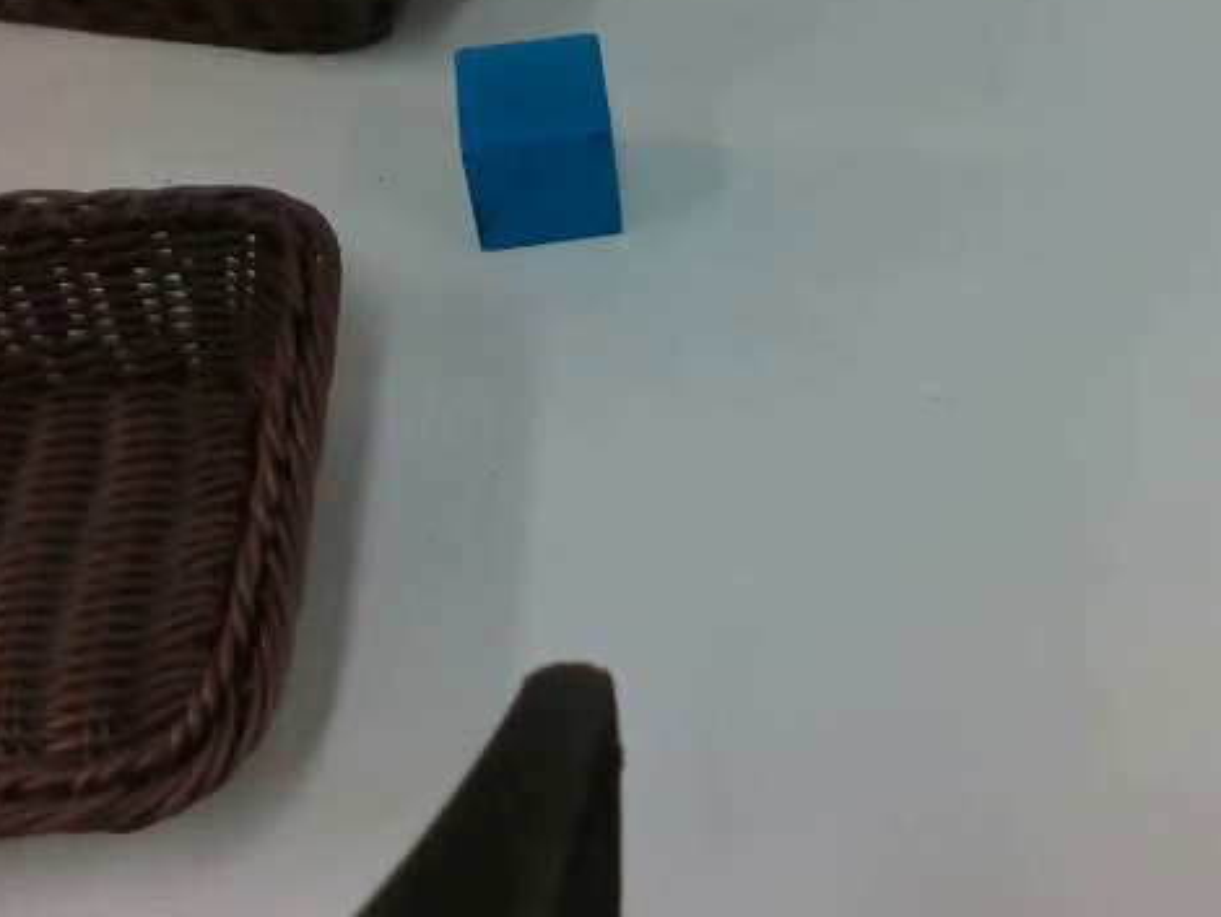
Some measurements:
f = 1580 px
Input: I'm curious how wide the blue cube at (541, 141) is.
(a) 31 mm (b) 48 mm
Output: (b)
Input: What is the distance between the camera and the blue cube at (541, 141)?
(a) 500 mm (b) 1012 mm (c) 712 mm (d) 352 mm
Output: (a)
